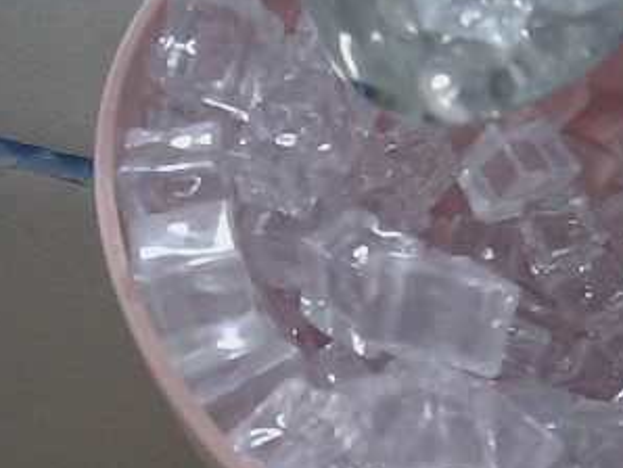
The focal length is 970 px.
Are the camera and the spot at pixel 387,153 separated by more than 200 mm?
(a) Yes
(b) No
(a)

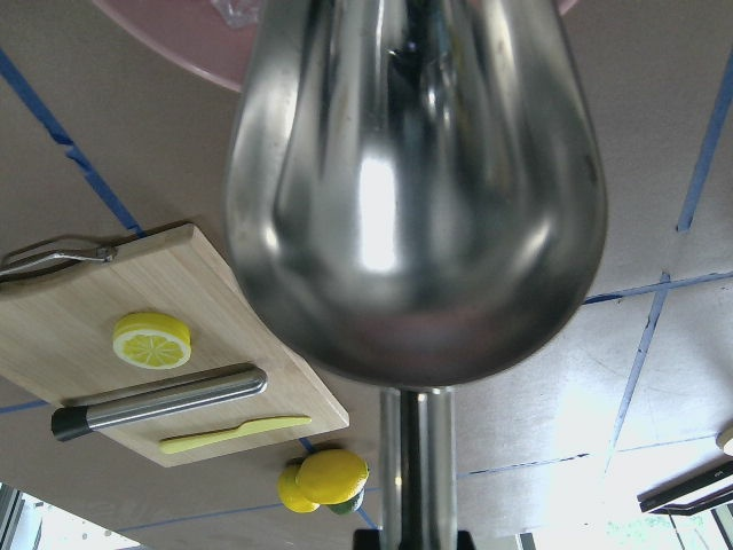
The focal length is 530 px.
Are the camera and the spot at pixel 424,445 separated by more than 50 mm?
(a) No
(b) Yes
(b)

